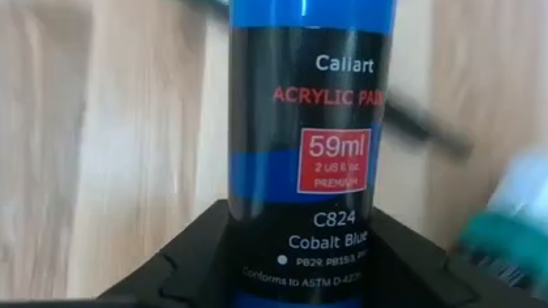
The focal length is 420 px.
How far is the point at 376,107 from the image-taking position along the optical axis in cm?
8.4

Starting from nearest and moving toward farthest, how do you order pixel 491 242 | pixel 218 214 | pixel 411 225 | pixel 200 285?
1. pixel 200 285
2. pixel 218 214
3. pixel 491 242
4. pixel 411 225

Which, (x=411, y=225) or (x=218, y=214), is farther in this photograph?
(x=411, y=225)

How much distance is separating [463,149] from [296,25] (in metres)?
0.116

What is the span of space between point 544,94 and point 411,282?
136 millimetres

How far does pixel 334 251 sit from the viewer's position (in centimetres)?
8.4

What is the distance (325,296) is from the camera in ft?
0.280

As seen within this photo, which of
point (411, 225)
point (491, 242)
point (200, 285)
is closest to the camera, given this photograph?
point (200, 285)

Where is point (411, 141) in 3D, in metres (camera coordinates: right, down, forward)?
(0.053, -0.005, 0.164)

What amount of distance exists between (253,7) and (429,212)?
11.7 centimetres

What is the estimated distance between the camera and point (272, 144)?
0.265 feet

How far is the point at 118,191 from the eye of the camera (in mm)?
156

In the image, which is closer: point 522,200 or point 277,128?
point 277,128

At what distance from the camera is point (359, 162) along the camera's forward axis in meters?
0.083

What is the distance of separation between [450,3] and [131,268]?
16.1cm

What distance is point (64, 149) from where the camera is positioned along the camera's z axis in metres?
0.155

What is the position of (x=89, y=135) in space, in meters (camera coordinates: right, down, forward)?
(-0.069, -0.007, 0.156)

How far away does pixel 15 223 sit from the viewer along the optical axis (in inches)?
6.02

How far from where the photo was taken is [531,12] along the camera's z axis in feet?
0.558

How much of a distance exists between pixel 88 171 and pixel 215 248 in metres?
0.099

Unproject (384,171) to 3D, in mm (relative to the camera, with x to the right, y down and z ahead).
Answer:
(42, 7, 163)

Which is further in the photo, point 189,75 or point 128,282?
point 189,75
